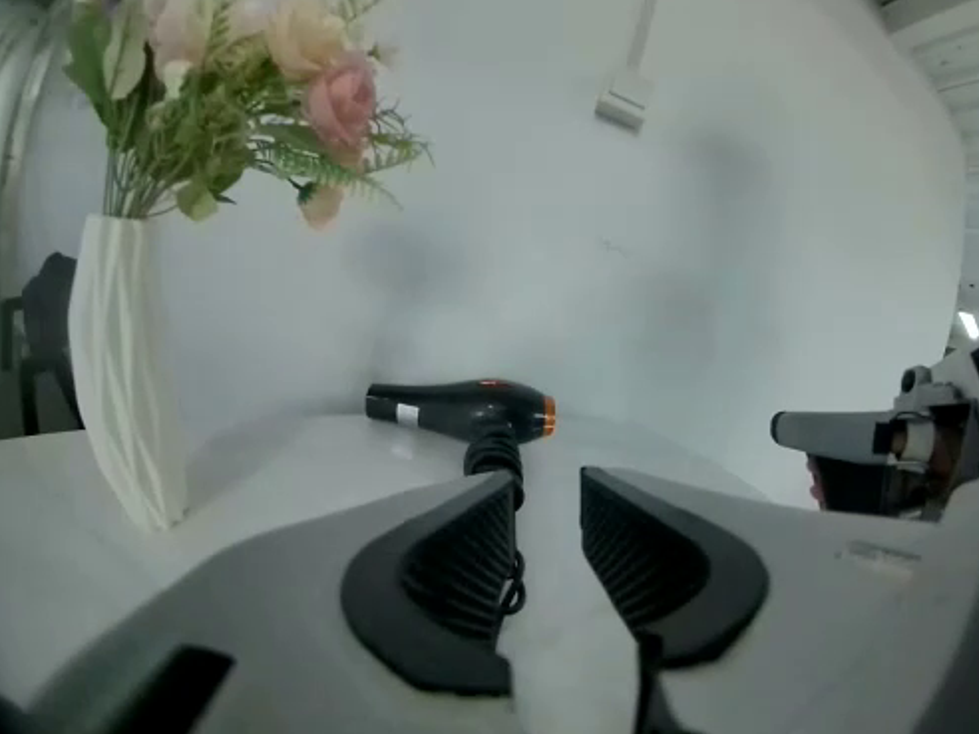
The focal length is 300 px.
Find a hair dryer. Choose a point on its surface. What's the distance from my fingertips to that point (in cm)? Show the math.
Where the fingertips would meet: at (555, 467), depth ≈ 11.0 cm
Hair dryer: at (474, 406), depth ≈ 35.0 cm
Ahead = object depth - fingertip depth = 35.0 - 11.0 = 24.0 cm
Right of the fingertips ≈ -8.1 cm
Down from the fingertips ≈ 4.0 cm
Distance = √(ahead² + right² + down²) = √(24.0² + (-8.1)² + 4.0²) = 25.6 cm
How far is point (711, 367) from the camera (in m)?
0.584
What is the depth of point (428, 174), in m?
0.461
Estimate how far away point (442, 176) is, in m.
0.464
